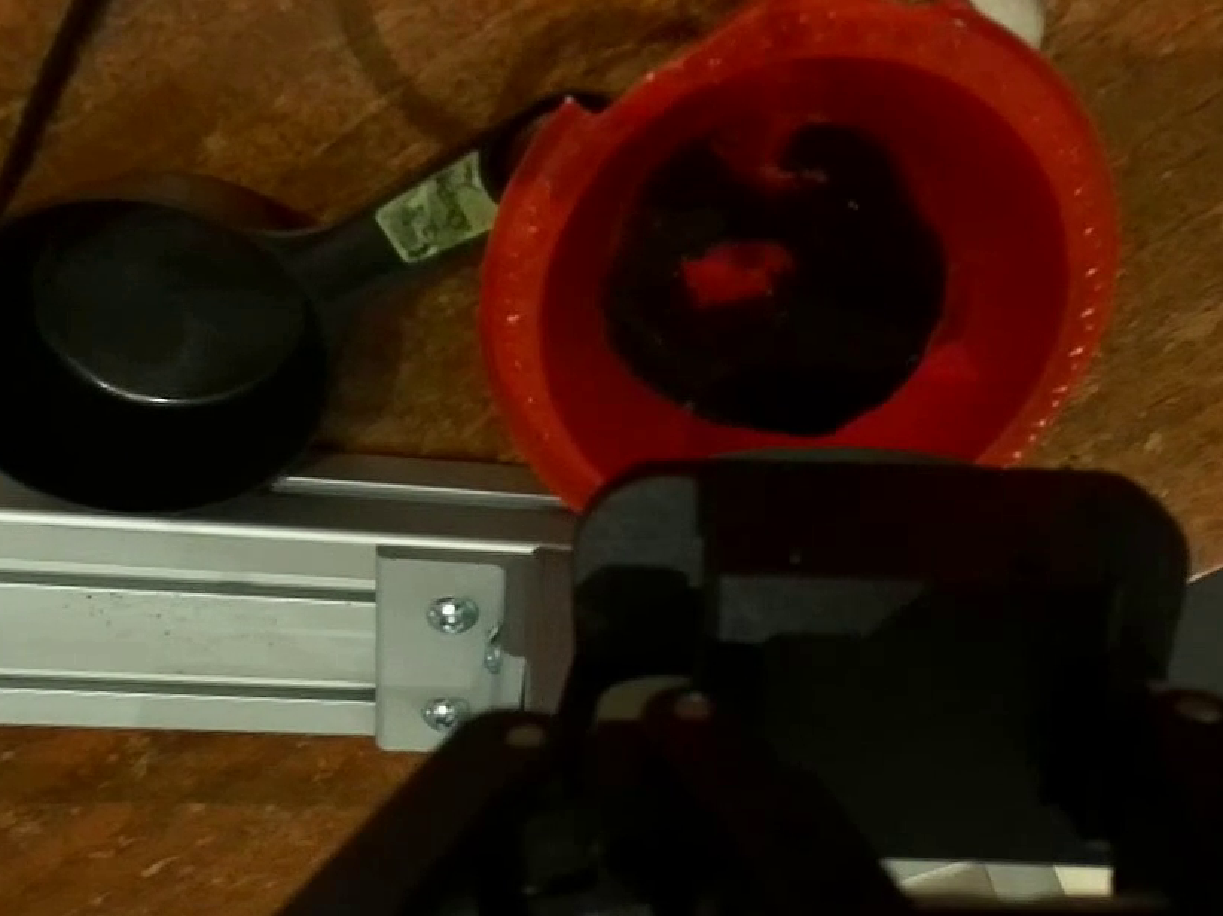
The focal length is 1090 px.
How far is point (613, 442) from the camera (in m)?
0.283
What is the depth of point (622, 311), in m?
0.290
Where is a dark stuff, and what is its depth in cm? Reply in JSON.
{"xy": [841, 320], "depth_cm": 30.2}
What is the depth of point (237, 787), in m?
0.402
